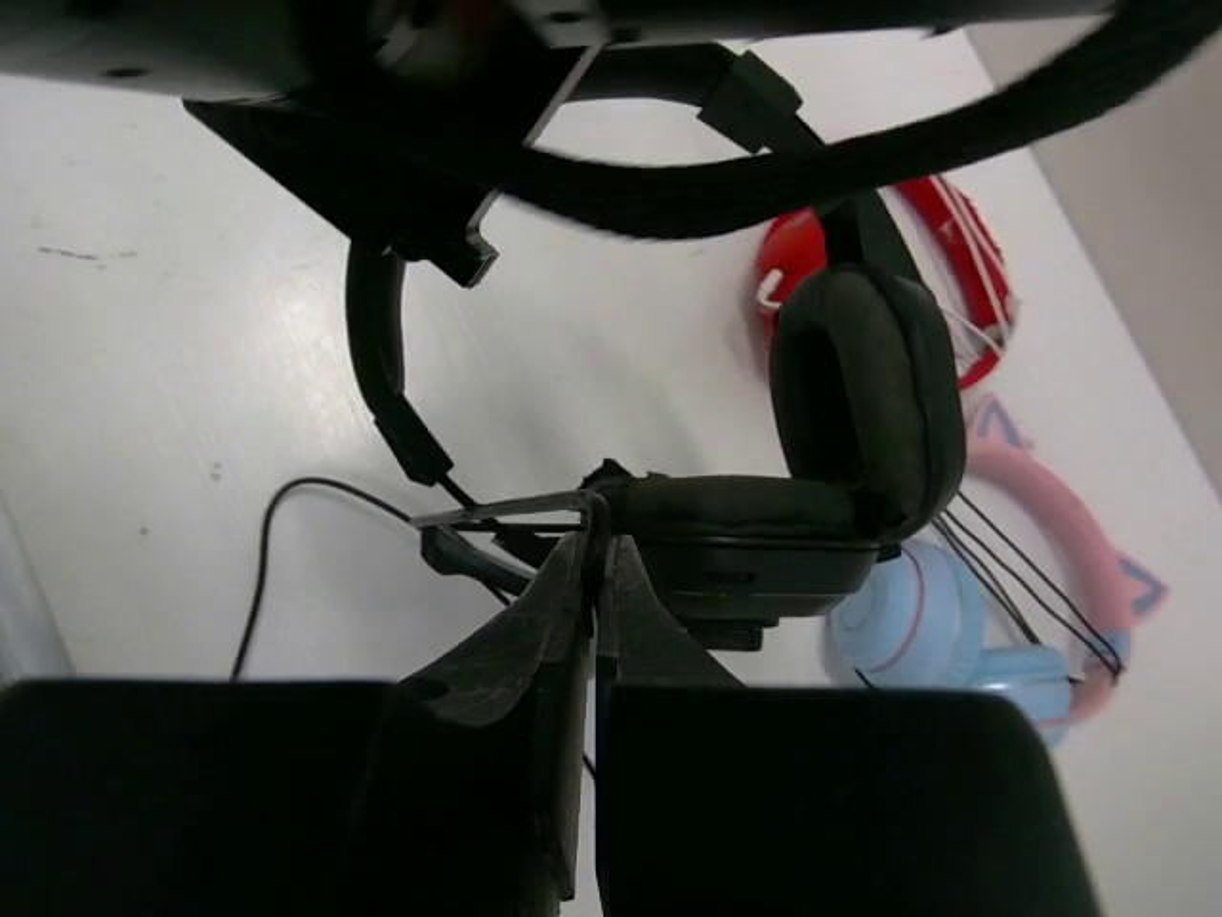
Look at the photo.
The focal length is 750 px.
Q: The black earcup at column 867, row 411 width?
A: 62 mm.
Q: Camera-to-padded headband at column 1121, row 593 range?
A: 464 mm.
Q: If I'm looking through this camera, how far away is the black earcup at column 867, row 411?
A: 227 mm.
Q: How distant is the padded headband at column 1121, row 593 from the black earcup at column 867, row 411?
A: 349 mm.
